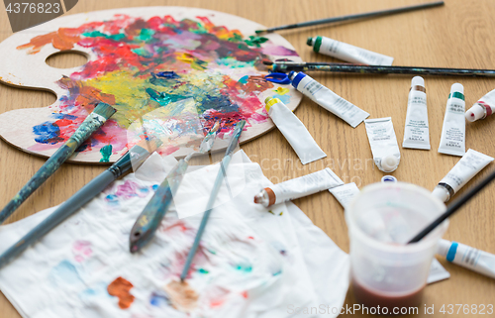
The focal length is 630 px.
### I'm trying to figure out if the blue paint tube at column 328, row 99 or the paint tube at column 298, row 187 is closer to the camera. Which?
the paint tube

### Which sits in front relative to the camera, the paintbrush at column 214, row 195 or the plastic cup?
the plastic cup

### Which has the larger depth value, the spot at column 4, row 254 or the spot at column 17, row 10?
the spot at column 17, row 10

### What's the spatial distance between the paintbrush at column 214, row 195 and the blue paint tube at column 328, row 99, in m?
0.175 meters

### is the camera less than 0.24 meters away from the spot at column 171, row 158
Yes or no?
no

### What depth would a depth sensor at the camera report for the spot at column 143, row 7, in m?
0.805 meters

